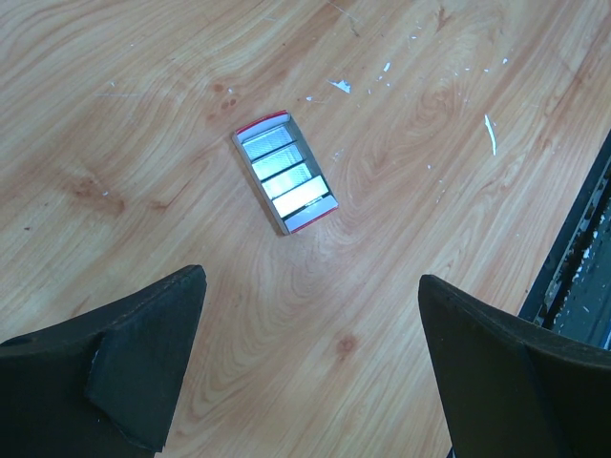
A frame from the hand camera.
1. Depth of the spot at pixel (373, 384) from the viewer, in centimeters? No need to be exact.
24
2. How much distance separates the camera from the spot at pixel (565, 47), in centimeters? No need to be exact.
35
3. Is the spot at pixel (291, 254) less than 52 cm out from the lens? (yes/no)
Yes.
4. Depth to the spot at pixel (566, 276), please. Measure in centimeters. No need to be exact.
33
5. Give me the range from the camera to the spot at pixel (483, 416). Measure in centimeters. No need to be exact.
9
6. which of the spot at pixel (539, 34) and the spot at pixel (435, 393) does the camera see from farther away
spot at pixel (539, 34)
